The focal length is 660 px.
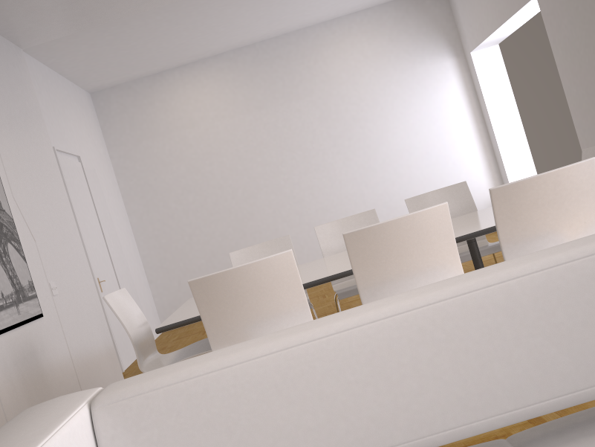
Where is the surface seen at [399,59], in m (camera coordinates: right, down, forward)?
(1.42, -2.30, 9.28)

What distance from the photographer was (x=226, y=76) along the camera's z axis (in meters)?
9.22

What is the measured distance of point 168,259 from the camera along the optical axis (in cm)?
923

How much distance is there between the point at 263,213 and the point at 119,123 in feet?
7.83

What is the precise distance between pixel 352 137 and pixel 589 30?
3.82 metres

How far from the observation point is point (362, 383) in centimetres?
119

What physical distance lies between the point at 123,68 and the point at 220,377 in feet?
26.0

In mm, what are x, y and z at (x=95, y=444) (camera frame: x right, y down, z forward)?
(-369, 403, 1189)

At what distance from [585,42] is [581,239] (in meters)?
5.45

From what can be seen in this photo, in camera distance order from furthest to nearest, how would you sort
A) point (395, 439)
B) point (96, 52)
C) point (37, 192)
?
point (96, 52) → point (37, 192) → point (395, 439)

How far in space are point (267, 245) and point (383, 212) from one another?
4634 mm

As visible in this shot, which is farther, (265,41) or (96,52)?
(265,41)

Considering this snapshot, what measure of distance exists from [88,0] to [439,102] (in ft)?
17.4

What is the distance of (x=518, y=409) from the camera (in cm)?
118

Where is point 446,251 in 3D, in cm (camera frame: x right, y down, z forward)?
(66, 12, 292)

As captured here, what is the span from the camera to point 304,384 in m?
1.19

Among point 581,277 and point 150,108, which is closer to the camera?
point 581,277

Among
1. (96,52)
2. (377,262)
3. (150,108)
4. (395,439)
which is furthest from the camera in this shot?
(150,108)

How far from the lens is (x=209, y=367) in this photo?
121cm

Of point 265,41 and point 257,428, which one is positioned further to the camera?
point 265,41

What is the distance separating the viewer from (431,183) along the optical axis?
367 inches

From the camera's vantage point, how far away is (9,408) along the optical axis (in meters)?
3.93

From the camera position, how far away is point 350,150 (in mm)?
9273
